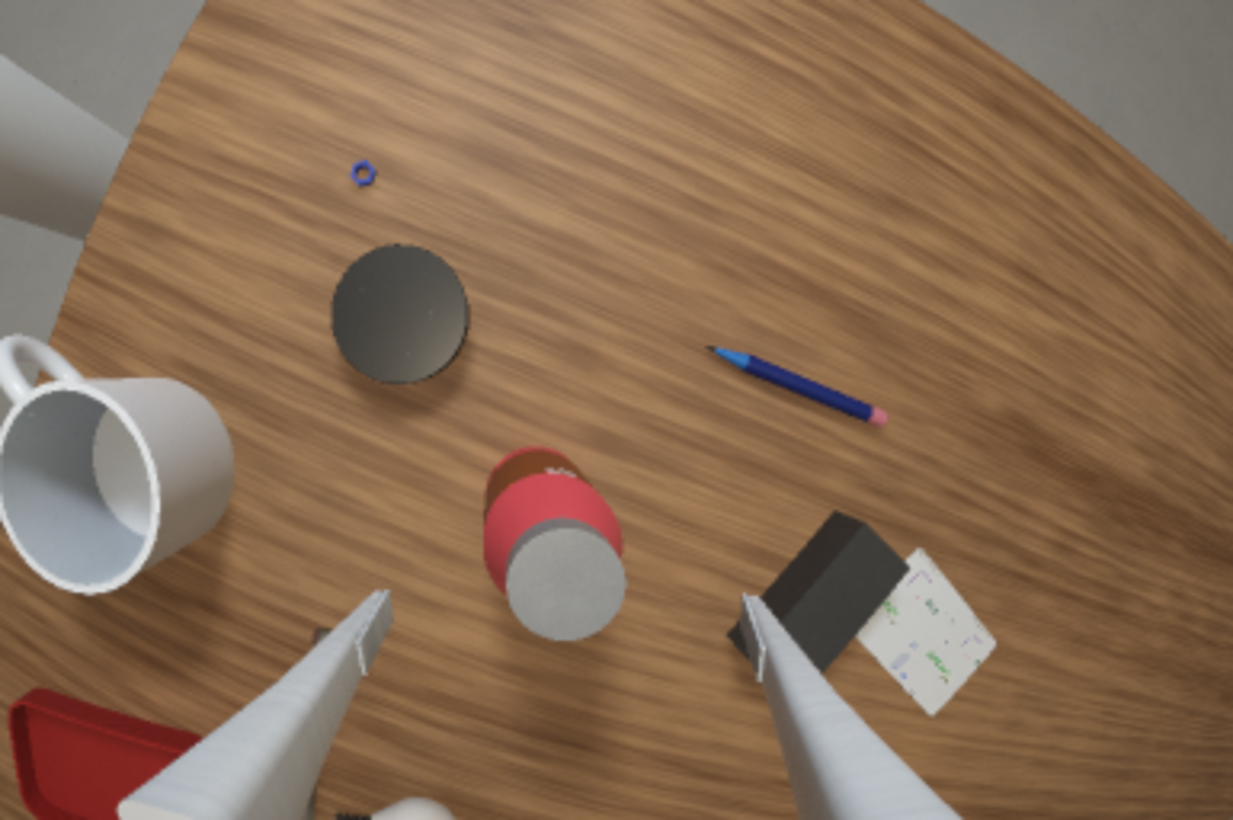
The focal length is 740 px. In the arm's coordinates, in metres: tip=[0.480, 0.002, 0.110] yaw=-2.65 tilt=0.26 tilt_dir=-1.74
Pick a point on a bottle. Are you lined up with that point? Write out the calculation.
Bottle: pixel (558, 555)
Where the gripper would land: (549, 565)
Gap right in the image ≈ 0.002 m
Gap up in the image ≈ 0.002 m
Image right, in the arm's axes = (cos(yaw), sin(yaw)) = (cos(-2.65), sin(-2.65)) = (-0.882, -0.472)
Image up, in the arm's axes = (-sin(yaw), cos(yaw)) = (0.472, -0.882)
Move = gap right × image right + gap up × image up = 0.002 × (-0.882, -0.472) + 0.002 × (0.472, -0.882) = (-0.001, -0.003) m
Goal = tip + move = (0.480, 0.002) + (-0.001, -0.003) = (0.479, -0.001) m
Distance to move = √((-0.001)² + (-0.003)²) = 0.003 m
Lined up (within 0.02 m)? 0.003 < 0.02, so yes
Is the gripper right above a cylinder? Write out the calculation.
Cylinder: pixel (398, 315)
Where the gripper would land: (549, 565)
Gap right in the image ≈ -0.050 m
Gap up in the image ≈ 0.068 m
Image right, in the arm's axes = (cos(yaw), sin(yaw)) = (cos(-2.65), sin(-2.65)) = (-0.882, -0.472)
Image up, in the arm's axes = (-sin(yaw), cos(yaw)) = (0.472, -0.882)
Move = gap right × image right + gap up × image up = -0.050 × (-0.882, -0.472) + 0.068 × (0.472, -0.882) = (0.076, -0.036) m
Goal = tip + move = (0.480, 0.002) + (0.076, -0.036) = (0.556, -0.034) m
Distance to move = √(0.076² + (-0.036)²) = 0.084 m
Lined up (within 0.02 m)? 0.084 ≥ 0.02, so no
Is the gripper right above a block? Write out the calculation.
Block: pixel (831, 587)
Where the gripper would land: (549, 565)
Gap right in the image ≈ 0.126 m
Gap up in the image ≈ -0.046 m
Image right, in the arm's axes = (cos(yaw), sin(yaw)) = (cos(-2.65), sin(-2.65)) = (-0.882, -0.472)
Image up, in the arm's axes = (-sin(yaw), cos(yaw)) = (0.472, -0.882)
Move = gap right × image right + gap up × image up = 0.126 × (-0.882, -0.472) + (-0.046) × (0.472, -0.882) = (-0.133, -0.019) m
Goal = tip + move = (0.480, 0.002) + (-0.133, -0.019) = (0.347, -0.017) m
Distance to move = √((-0.133)² + (-0.019)²) = 0.134 m
Lined up (within 0.02 m)? 0.134 ≥ 0.02, so no
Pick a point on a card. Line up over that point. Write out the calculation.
Card: pixel (927, 635)
Where the gripper would land: (549, 565)
Gap right in the image ≈ 0.199 m
Gap up in the image ≈ -0.091 m
Image right, in the arm's axes = (cos(yaw), sin(yaw)) = (cos(-2.65), sin(-2.65)) = (-0.882, -0.472)
Image up, in the arm's axes = (-sin(yaw), cos(yaw)) = (0.472, -0.882)
Move = gap right × image right + gap up × image up = 0.199 × (-0.882, -0.472) + (-0.091) × (0.472, -0.882) = (-0.218, -0.014) m
Goal = tip + move = (0.480, 0.002) + (-0.218, -0.014) = (0.262, -0.012) m
Distance to move = √((-0.218)² + (-0.014)²) = 0.218 m
Already lined up (within 0.02 m)? 0.218 ≥ 0.02, so no
